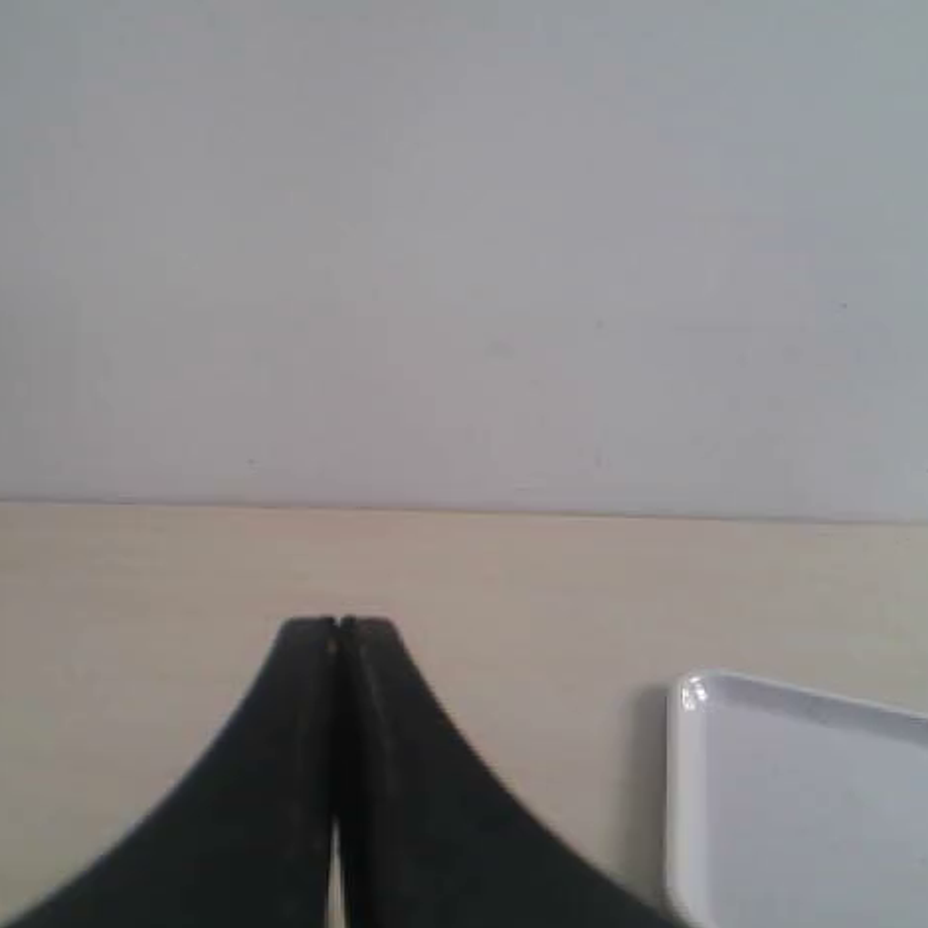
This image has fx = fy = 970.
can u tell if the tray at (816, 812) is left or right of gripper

right

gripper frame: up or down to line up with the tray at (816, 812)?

down

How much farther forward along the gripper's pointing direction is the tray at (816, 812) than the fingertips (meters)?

0.231m

